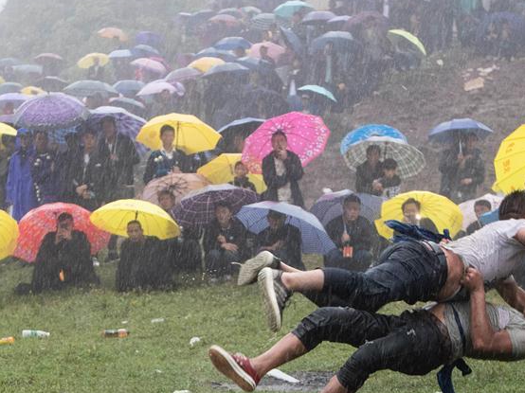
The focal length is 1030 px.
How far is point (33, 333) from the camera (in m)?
11.992
